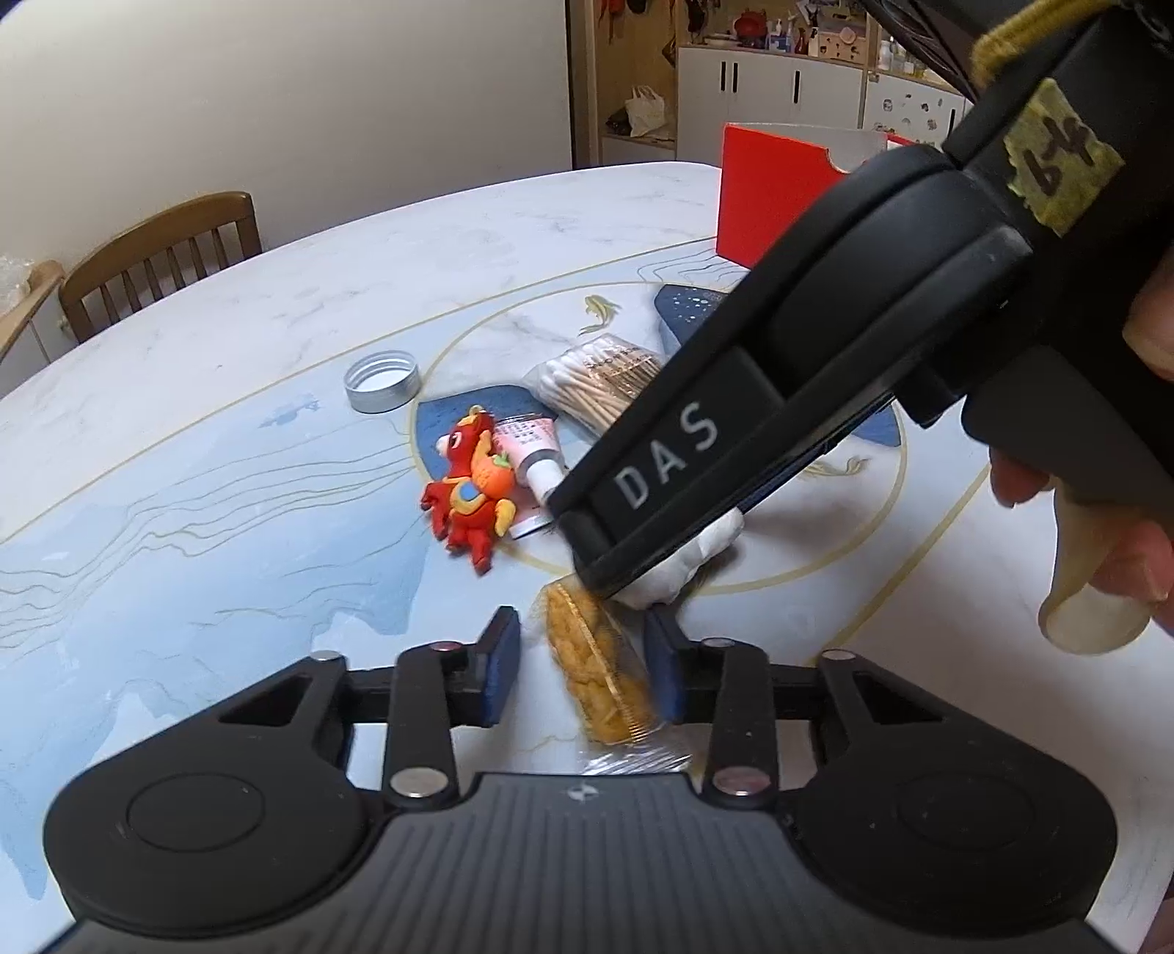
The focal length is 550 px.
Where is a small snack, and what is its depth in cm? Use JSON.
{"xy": [613, 700], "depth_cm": 13.4}
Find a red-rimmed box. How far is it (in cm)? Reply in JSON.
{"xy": [776, 166], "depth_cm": 31.3}
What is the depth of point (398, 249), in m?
0.437
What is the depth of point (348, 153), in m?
0.977
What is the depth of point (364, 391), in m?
0.255
